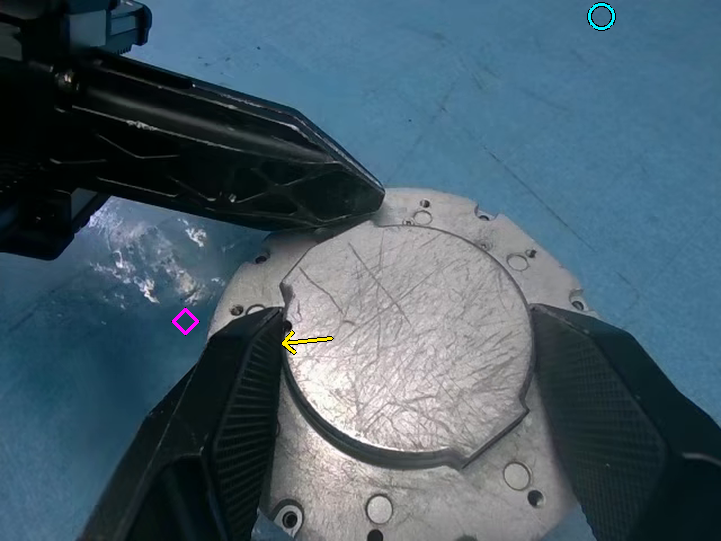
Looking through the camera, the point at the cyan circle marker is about 24.1 centimeters away.
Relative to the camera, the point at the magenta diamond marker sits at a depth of 14.6 centimeters.
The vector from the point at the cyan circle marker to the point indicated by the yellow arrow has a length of 25.9 centimeters.
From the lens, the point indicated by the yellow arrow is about 10.0 centimeters away.
